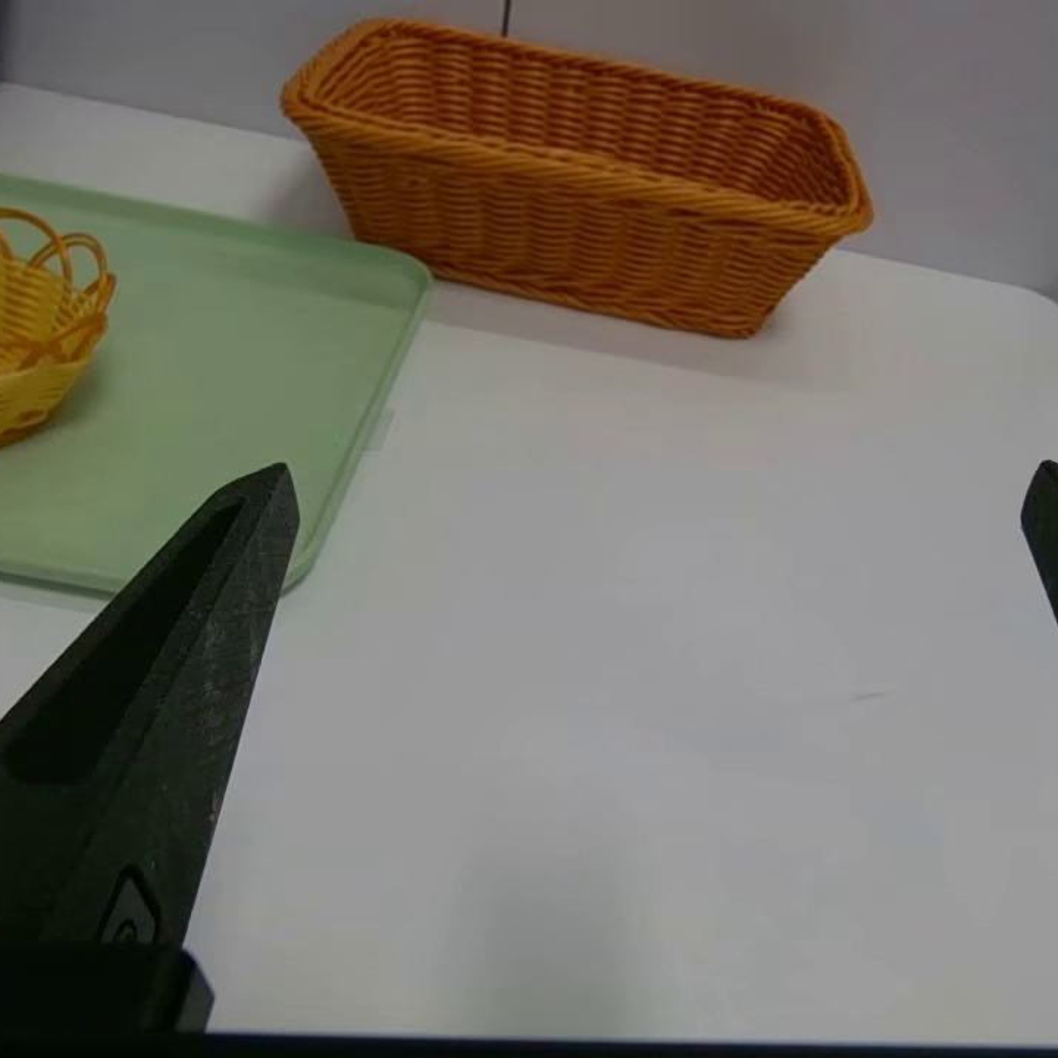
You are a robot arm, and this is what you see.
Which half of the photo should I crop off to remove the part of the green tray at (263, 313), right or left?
Left
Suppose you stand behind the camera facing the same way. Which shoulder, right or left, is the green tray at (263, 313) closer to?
Left
